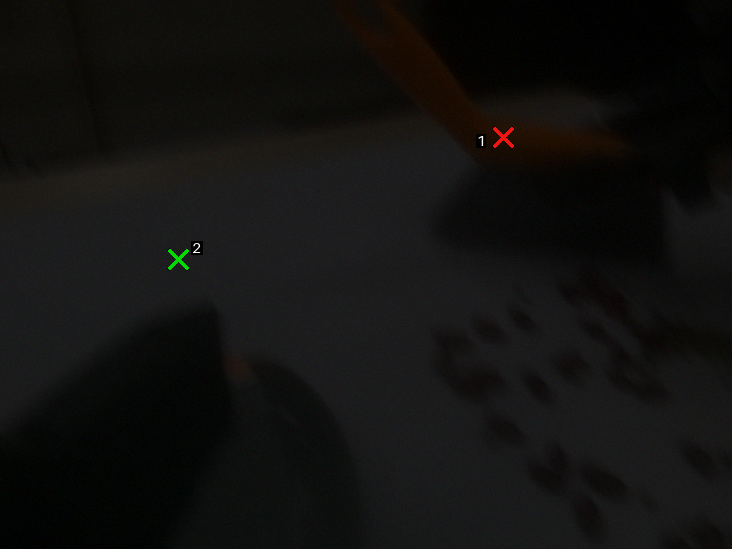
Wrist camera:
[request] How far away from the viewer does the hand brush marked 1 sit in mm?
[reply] 303
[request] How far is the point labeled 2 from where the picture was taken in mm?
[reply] 332
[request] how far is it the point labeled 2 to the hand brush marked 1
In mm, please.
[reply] 181
